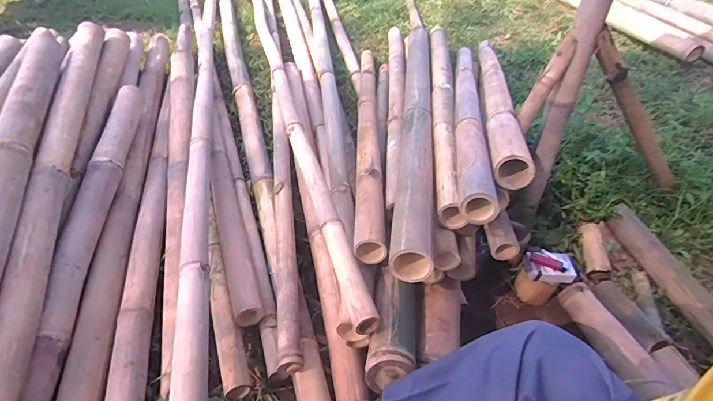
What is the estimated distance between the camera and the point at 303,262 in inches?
40.57

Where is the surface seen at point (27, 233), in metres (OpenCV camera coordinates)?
(-0.623, 0.063, 0.777)

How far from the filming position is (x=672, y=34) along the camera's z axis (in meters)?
1.613

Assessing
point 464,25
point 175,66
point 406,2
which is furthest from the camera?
point 406,2

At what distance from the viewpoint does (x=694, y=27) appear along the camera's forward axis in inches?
64.03

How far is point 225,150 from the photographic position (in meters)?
1.233

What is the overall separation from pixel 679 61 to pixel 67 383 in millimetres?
2053

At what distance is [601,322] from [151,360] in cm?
91.3

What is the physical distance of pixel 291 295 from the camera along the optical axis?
83.4 centimetres

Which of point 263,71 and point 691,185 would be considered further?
point 263,71

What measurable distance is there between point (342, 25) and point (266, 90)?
1.843 feet

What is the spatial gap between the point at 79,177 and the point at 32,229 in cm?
21.8

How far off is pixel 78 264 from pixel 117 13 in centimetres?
162.2

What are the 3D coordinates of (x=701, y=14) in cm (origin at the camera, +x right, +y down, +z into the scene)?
(136.0, -73.3, 161.5)

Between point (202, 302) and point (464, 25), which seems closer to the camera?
point (202, 302)

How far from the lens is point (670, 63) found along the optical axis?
4.920ft

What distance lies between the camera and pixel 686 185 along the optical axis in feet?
3.418

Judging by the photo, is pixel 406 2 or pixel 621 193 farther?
pixel 406 2

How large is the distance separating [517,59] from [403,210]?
1.263 meters

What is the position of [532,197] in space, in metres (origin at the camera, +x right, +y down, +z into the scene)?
(0.446, -0.008, 1.038)

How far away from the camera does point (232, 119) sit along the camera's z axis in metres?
1.456

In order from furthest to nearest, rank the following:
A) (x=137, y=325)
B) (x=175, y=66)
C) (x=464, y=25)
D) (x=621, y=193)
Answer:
(x=464, y=25) > (x=175, y=66) > (x=621, y=193) > (x=137, y=325)

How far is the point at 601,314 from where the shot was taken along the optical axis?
0.860 m
